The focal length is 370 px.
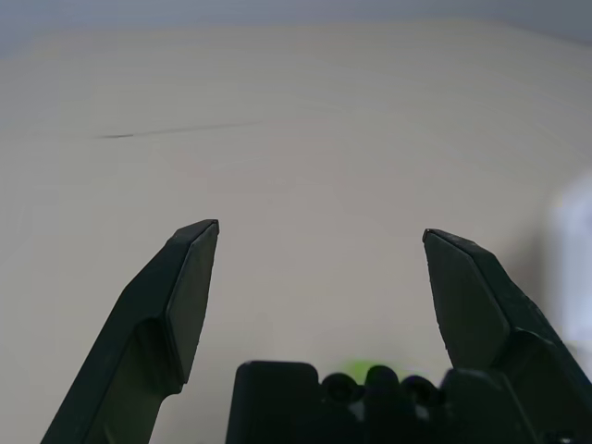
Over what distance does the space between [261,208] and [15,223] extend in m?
0.196

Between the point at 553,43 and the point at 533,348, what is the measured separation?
0.814 m

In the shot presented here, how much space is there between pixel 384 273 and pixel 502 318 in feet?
0.556

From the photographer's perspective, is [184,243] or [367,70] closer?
[184,243]

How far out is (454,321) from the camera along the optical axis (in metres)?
0.098

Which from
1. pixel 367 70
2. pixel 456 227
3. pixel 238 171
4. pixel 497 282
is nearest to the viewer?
pixel 497 282

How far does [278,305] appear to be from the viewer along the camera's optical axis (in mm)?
226

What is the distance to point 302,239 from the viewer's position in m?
0.271

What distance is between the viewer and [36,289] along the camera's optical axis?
0.770 feet

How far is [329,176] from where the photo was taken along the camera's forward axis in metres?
0.336

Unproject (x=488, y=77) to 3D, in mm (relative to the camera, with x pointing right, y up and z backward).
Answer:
(286, 216, -536)

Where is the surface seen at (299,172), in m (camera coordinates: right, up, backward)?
(0.003, 0.047, -0.342)

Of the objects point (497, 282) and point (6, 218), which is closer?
point (497, 282)

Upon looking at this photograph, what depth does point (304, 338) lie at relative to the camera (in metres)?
0.208

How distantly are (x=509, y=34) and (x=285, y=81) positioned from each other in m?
0.511

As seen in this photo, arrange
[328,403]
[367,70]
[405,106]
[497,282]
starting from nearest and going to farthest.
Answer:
1. [328,403]
2. [497,282]
3. [405,106]
4. [367,70]

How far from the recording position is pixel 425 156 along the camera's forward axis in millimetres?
361

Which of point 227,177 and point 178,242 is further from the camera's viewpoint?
point 227,177

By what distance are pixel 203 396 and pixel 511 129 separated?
0.413m

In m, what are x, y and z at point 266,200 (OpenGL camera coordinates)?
(-0.024, 0.019, -0.309)

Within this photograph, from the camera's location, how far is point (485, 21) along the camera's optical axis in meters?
0.816

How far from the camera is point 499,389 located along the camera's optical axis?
0.201ft

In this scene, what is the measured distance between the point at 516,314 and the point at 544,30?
0.918 m
